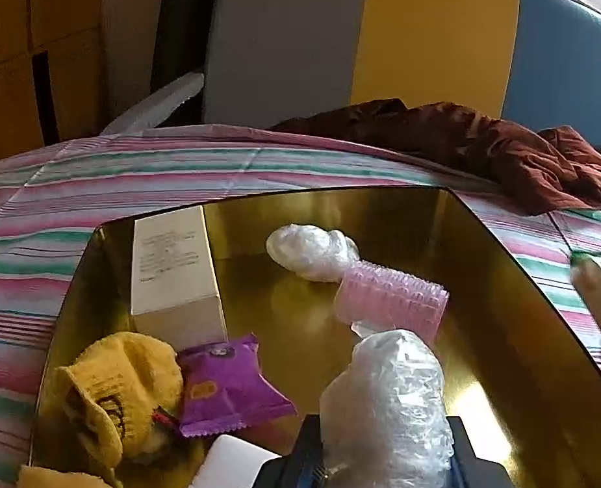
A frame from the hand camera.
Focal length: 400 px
**Question:** Going by depth from the camera, is pixel (108, 102) the nearer one relative to pixel (451, 169)?
**Answer:** no

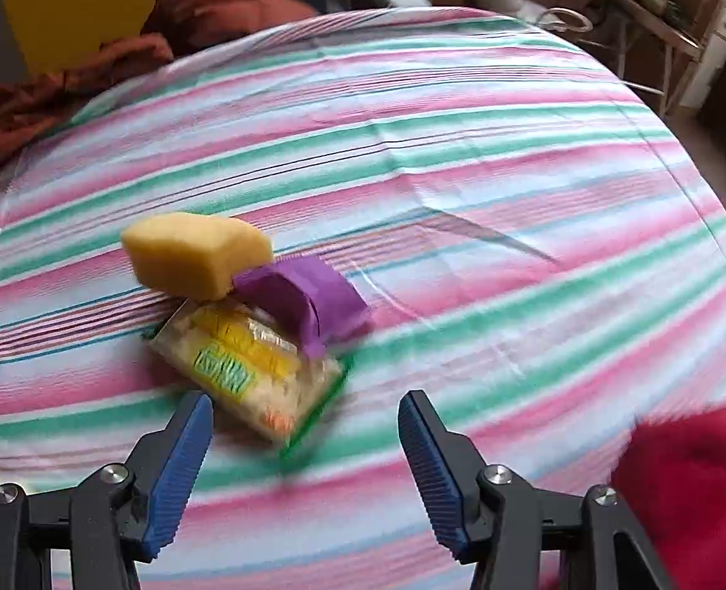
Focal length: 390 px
**Question:** Going by depth from the camera, is pixel (279, 288) the nearer one relative to pixel (505, 254)?
**Answer:** yes

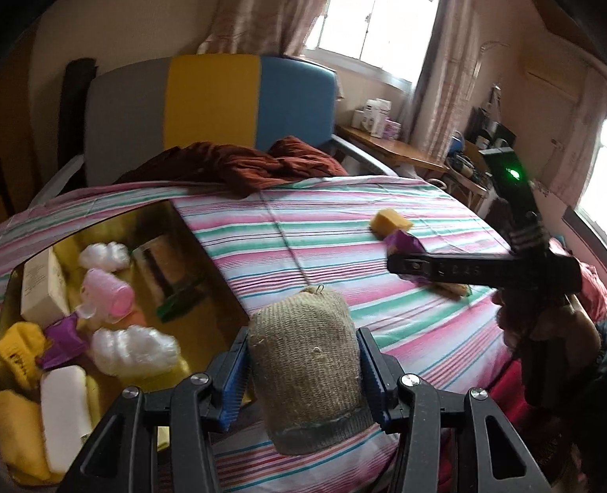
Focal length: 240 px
**Question:** Going by depth from the camera, is pixel (170, 141) the nearer one relative to pixel (359, 467)?
**Answer:** no

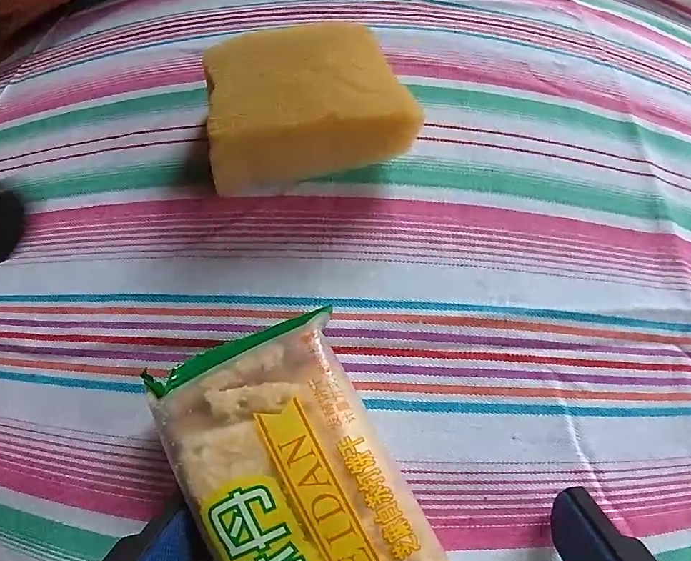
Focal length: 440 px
**Question:** Going by depth from the camera, is pixel (73, 171) the nearer one relative to pixel (292, 279)?
**Answer:** no

